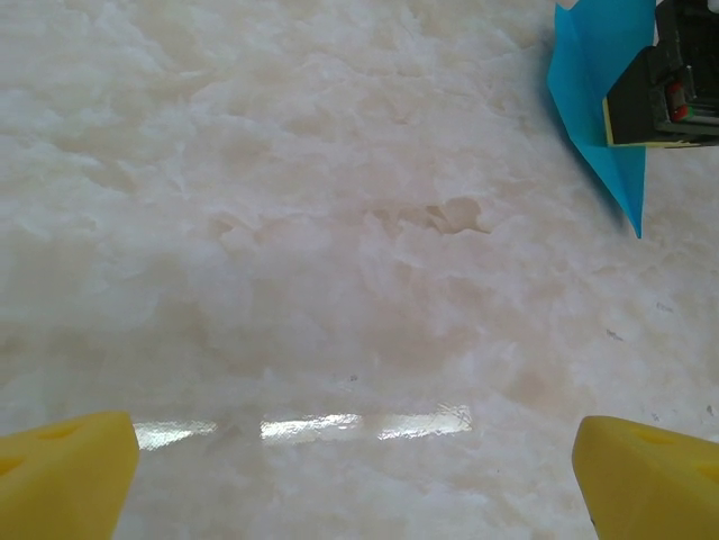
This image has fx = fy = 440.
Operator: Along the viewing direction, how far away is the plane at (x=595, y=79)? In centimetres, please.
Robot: Maybe 31.7 centimetres.
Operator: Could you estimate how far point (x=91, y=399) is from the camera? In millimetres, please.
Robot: It's 200 millimetres away.
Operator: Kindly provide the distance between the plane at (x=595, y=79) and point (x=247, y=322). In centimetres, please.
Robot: Estimated: 29.8 centimetres.
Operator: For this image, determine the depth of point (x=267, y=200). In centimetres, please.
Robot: That's 25.6 centimetres.
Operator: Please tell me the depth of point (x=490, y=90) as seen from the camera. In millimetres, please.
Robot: It's roughly 335 millimetres from the lens.
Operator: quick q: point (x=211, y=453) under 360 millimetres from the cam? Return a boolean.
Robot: True
